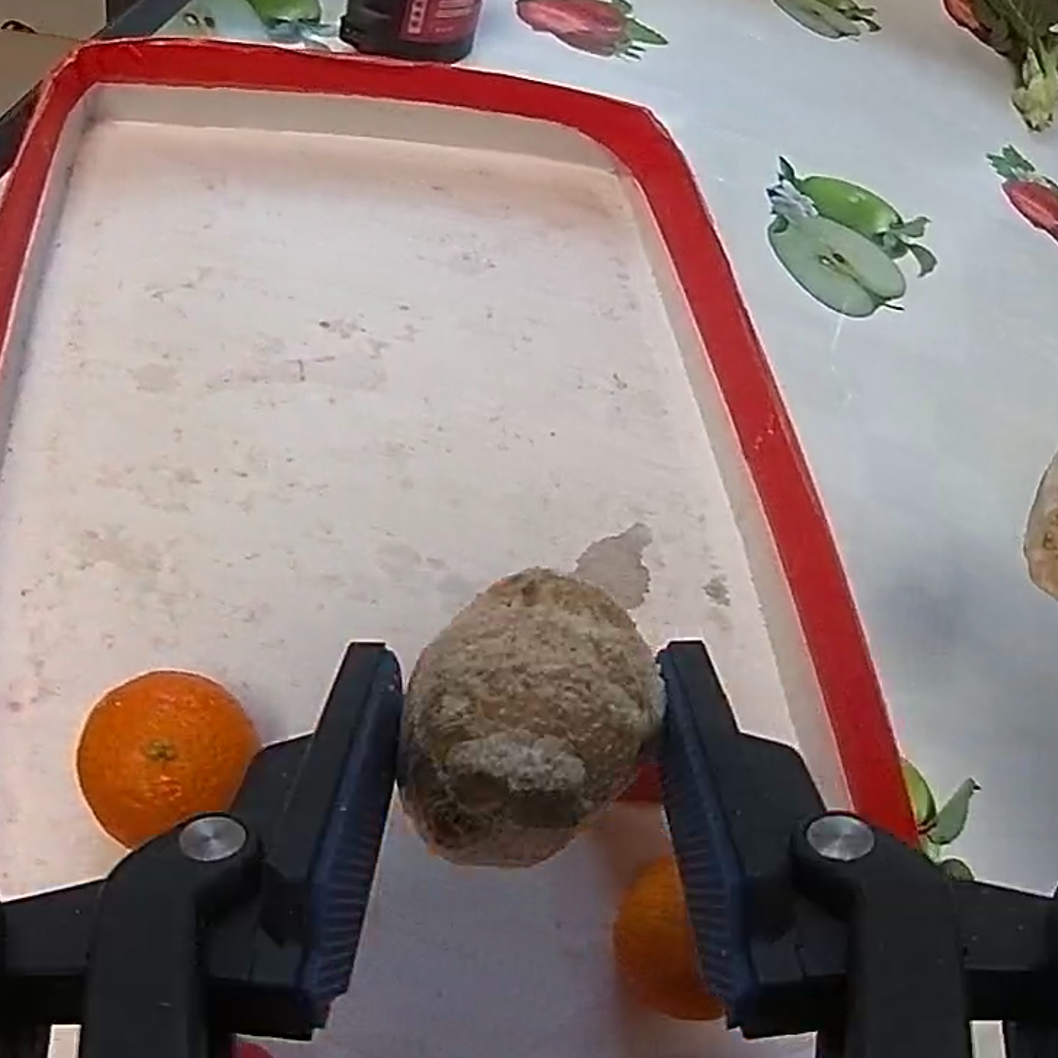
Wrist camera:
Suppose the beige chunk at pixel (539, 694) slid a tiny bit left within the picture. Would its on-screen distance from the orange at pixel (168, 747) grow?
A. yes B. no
B
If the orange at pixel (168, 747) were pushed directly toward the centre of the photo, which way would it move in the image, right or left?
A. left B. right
B
